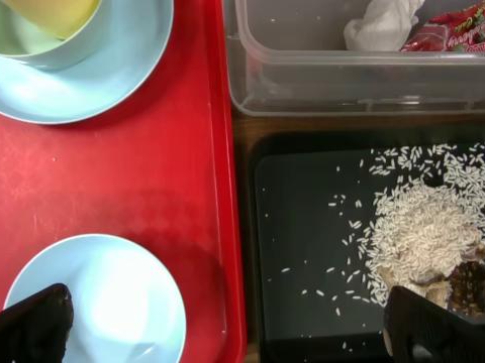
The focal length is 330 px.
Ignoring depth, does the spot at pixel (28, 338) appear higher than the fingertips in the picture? No.
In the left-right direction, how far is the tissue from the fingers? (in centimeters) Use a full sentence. Measured sideways from the fingers, the position of the tissue is 10.8 centimeters to the right.
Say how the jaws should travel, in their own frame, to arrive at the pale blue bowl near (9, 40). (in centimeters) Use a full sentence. The hand-frame displacement from the fingertips to the pale blue bowl is 17.0 centimeters to the left, 6.5 centimeters up and 19.9 centimeters forward.
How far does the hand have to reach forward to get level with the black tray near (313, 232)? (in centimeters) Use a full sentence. In the gripper's forward direction, the gap from the tips to the black tray measures 14.9 centimeters.
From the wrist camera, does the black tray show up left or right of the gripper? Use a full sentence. To center on the black tray, the arm must translate right.
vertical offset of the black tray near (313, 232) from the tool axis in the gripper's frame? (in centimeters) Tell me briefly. You'd move 7.5 centimeters down.
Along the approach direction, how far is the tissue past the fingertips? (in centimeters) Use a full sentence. The axial distance from the jaws to the tissue is 18.8 centimeters.
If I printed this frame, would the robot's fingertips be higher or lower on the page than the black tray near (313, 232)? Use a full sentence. In the frame, the robot's fingertips appear lower than the black tray near (313, 232).
